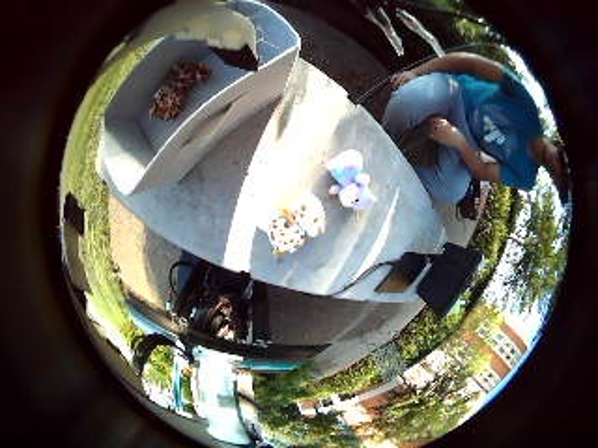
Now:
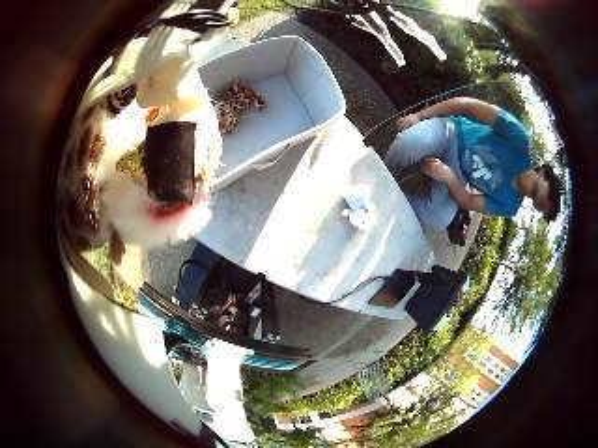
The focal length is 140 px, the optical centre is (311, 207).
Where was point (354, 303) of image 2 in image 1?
[358, 293]
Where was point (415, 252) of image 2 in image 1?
[425, 231]
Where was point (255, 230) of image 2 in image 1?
[224, 222]
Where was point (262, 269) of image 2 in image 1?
[245, 267]
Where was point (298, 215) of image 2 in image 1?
[271, 199]
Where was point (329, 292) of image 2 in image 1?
[328, 284]
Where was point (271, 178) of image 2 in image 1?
[231, 157]
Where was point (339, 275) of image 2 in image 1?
[336, 265]
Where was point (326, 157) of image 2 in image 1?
[298, 122]
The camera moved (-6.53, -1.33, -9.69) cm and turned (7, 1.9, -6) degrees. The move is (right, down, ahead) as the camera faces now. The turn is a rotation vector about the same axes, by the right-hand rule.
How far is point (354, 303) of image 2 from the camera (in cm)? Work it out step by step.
Same point in image 1: (358, 293)
Lens distortion: too large to triangulate
Depth by eye: about 61.3 cm
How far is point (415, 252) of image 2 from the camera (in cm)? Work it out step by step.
Same point in image 1: (425, 231)
Lens distortion: too large to triangulate
Depth by eye: about 68.2 cm
